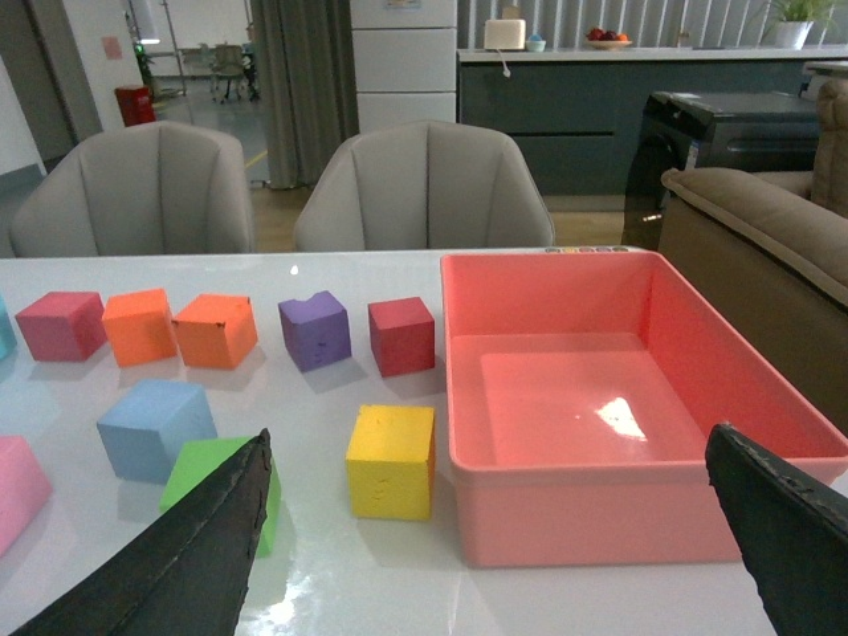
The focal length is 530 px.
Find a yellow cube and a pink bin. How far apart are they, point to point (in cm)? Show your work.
Yellow cube: at (391, 461), depth: about 37.3 cm
Pink bin: at (583, 509), depth: about 32.9 cm
Gap in the image plane: about 12.5 cm
Depth gap = 37.3 - 32.9 = 4.4 cm
Distance = sqrt(gap in the image plane^2 + depth gap^2) = sqrt(12.5^2 + 4.4^2) = 13.3 cm
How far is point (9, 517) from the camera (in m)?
0.388
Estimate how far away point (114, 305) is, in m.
0.583
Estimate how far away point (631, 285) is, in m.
0.596
